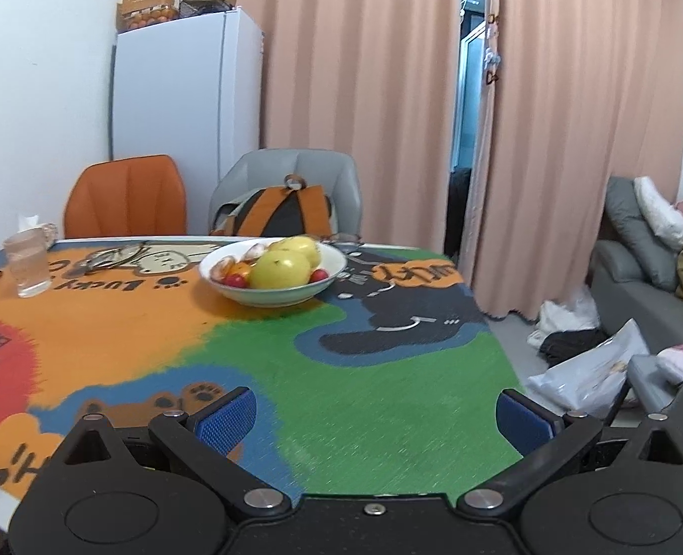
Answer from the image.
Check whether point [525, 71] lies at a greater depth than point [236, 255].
Yes.
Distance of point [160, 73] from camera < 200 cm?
Yes.
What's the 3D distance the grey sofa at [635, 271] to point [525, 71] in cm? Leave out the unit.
115
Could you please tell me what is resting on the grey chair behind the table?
It is an orange and black backpack.
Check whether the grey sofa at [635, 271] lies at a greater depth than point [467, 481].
Yes.
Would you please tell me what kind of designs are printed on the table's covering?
Colourful cartoon animals, paw prints and lettering
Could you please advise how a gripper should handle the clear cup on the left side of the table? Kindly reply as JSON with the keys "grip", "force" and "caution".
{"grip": "close the jaws around the sides of the cup", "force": "gentle but secure", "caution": "keep it upright and move slowly in case it holds liquid"}
